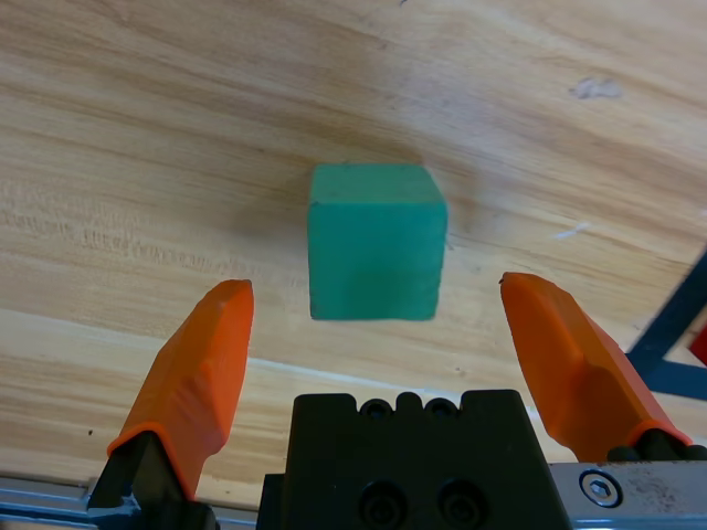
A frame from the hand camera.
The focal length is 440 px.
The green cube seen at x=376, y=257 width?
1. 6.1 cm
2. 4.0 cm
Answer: 2
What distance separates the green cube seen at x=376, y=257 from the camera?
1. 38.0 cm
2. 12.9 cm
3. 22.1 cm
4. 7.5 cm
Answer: 2
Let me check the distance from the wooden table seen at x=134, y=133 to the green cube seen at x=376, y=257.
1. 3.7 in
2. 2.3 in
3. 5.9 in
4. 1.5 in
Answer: 1
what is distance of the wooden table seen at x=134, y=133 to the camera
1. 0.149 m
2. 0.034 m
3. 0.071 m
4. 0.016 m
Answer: 1
